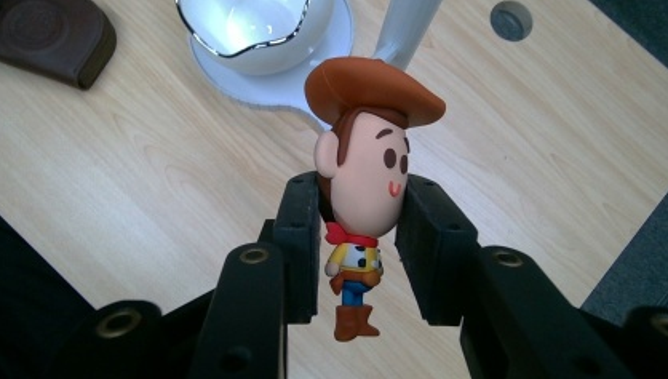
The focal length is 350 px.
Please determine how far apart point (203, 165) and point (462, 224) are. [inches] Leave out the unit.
12.3
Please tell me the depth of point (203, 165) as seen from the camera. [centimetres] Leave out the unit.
34.5
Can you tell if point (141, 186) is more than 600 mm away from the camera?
nope
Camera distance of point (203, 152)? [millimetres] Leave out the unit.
347
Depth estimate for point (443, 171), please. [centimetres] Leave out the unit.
36.2
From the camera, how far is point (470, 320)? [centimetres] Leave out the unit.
7.3
